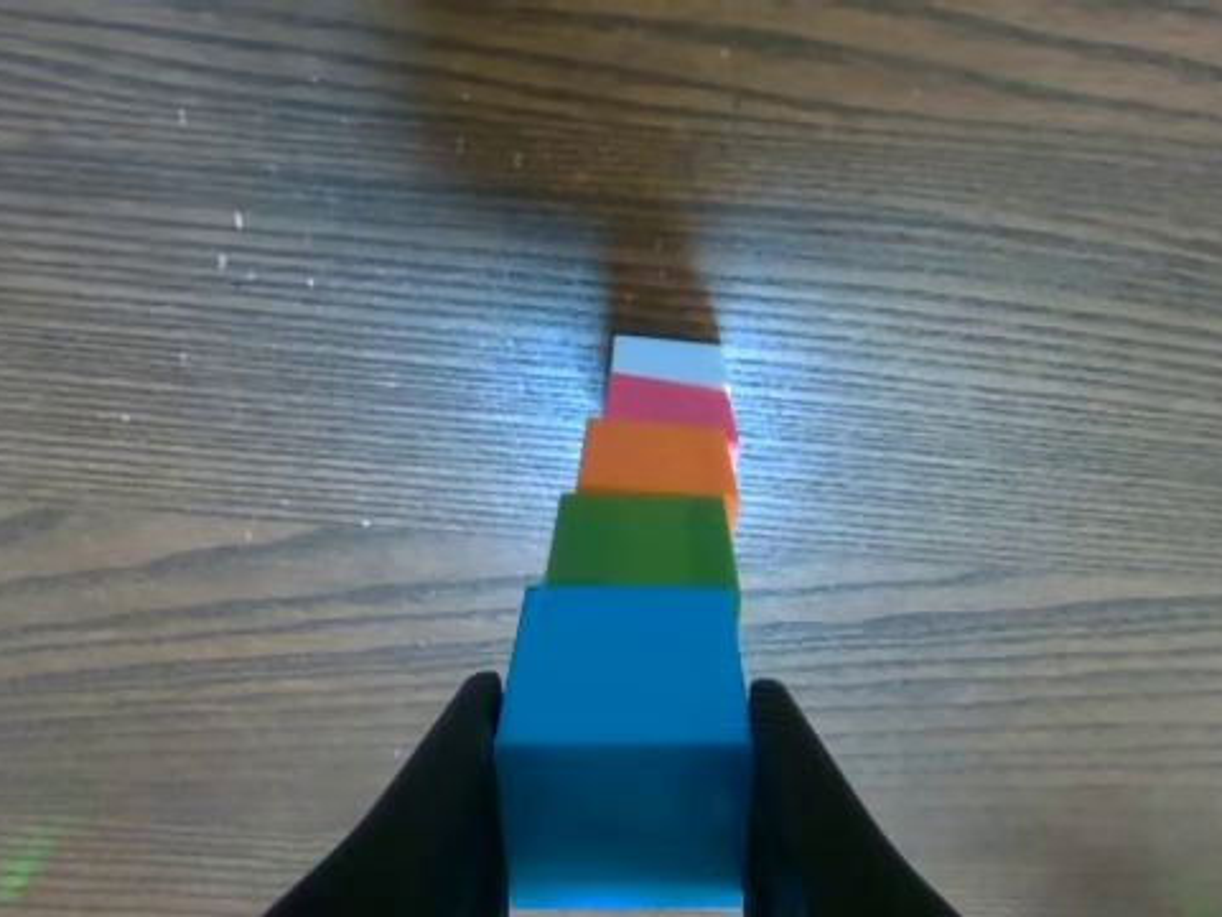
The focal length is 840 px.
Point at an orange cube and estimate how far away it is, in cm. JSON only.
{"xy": [642, 457], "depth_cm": 14.1}
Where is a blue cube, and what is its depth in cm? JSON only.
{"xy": [614, 755], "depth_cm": 8.1}
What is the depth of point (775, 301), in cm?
19.7
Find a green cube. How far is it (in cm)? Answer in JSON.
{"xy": [630, 538], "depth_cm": 12.0}
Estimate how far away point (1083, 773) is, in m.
0.263
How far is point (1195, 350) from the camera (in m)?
0.202
